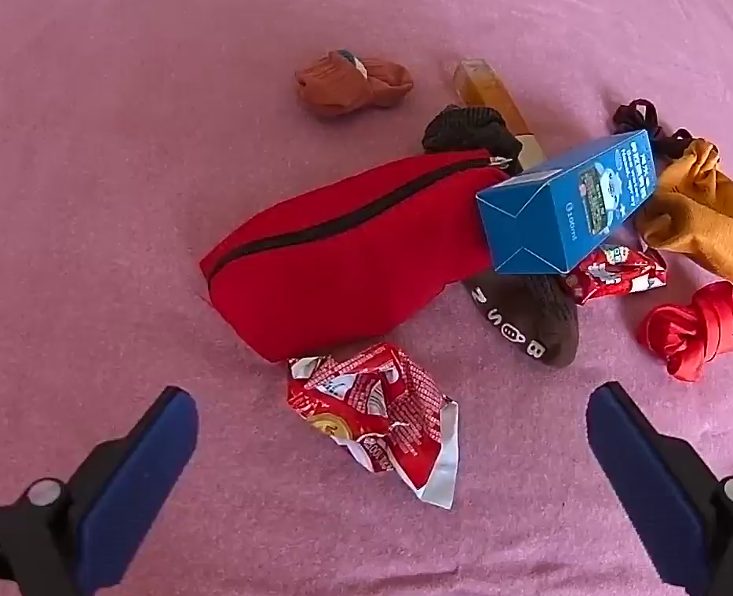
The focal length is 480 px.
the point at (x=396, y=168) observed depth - 29.0 centimetres
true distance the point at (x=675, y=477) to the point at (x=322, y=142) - 30.4 centimetres
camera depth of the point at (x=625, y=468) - 9.1 centimetres
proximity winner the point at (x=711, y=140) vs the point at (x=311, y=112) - the point at (x=311, y=112)
